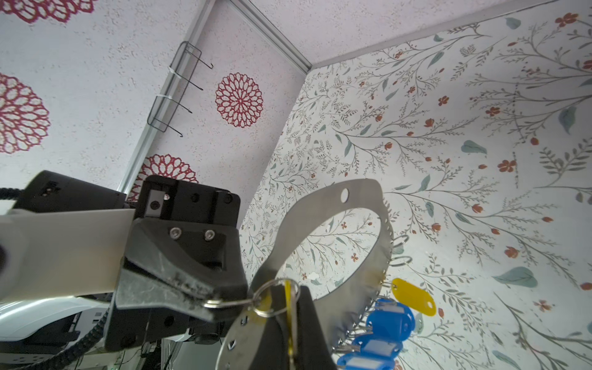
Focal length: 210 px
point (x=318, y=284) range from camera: 418 millimetres
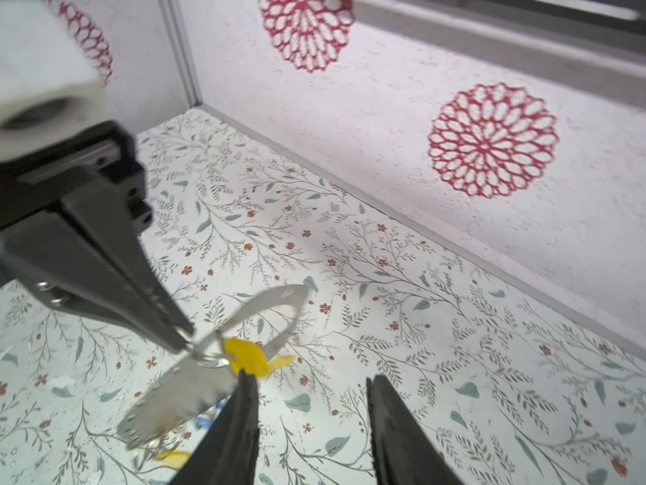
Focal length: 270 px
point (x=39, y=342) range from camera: 367 millimetres
